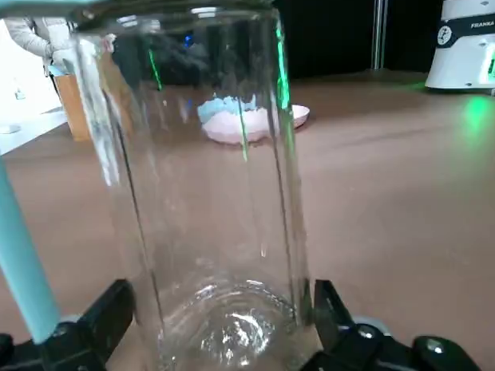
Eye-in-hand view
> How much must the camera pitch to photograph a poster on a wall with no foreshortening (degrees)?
24°.
